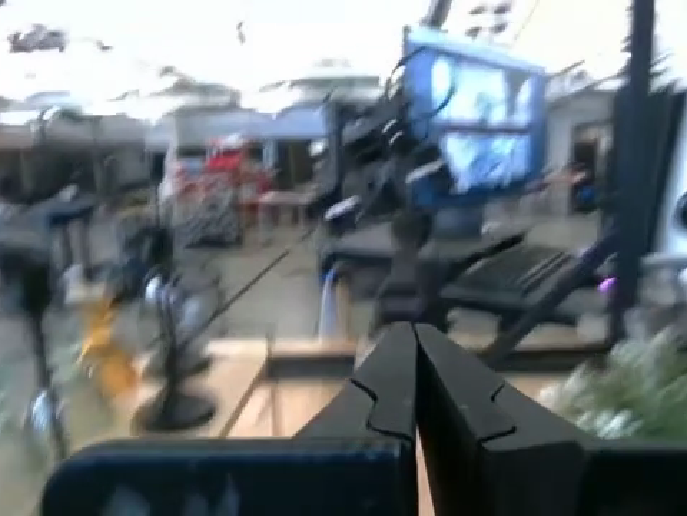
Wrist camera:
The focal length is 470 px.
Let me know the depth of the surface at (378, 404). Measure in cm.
From the lens, the surface at (378, 404) is about 7 cm away.
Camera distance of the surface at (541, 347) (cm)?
Looking through the camera, the surface at (541, 347) is about 90 cm away.
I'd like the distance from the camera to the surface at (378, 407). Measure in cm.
Looking through the camera, the surface at (378, 407) is about 7 cm away.
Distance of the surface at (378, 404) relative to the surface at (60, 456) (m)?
Measured in 3D, the distance from the surface at (60, 456) to the surface at (378, 404) is 0.41 m.
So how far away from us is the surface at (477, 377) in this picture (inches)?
From the viewpoint of this photo, the surface at (477, 377) is 3 in away.
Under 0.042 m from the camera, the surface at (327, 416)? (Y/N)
N
